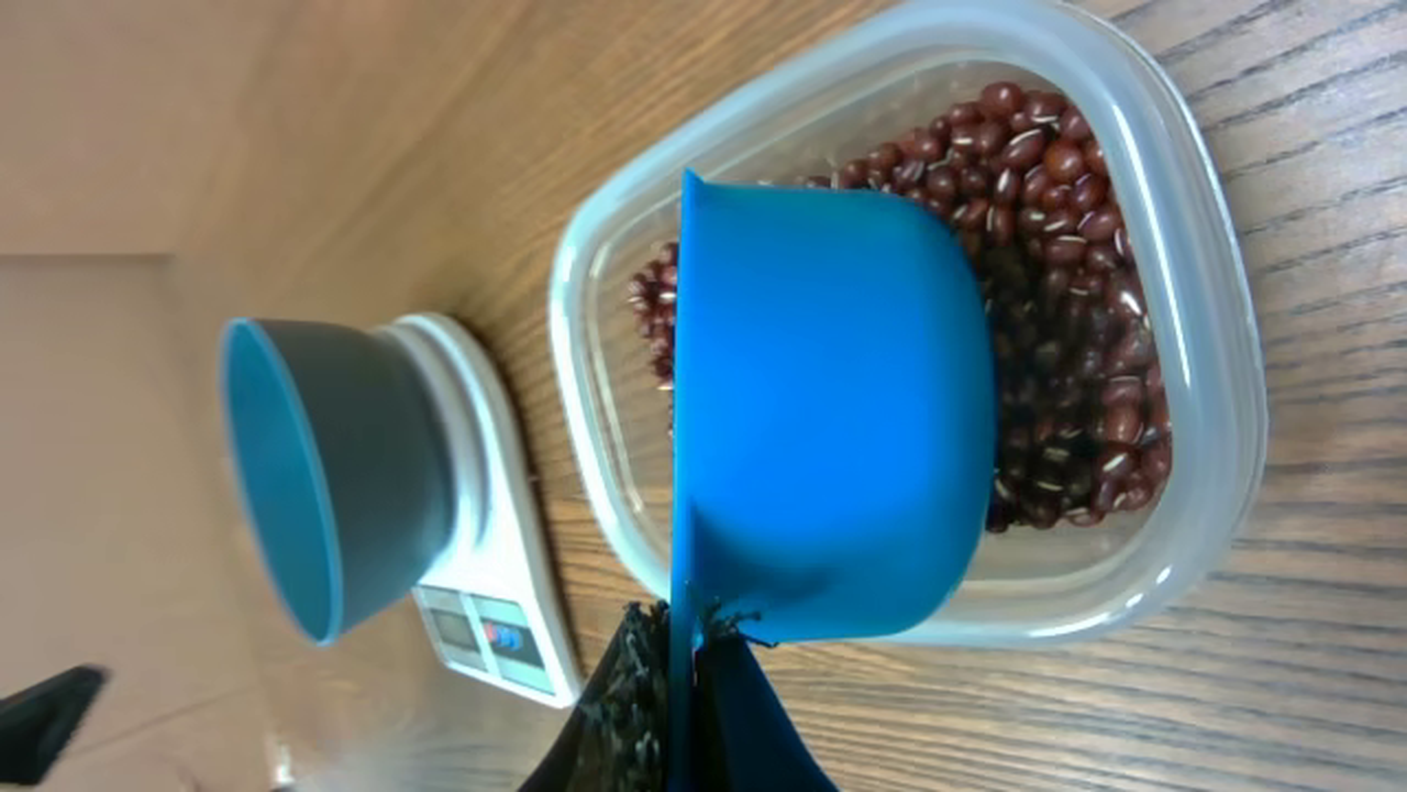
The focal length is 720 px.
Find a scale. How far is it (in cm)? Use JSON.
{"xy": [486, 592], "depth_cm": 39.3}
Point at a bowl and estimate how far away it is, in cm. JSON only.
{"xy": [1067, 581], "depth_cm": 12.5}
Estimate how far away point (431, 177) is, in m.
0.40
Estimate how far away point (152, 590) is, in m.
0.95
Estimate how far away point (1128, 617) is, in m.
0.11
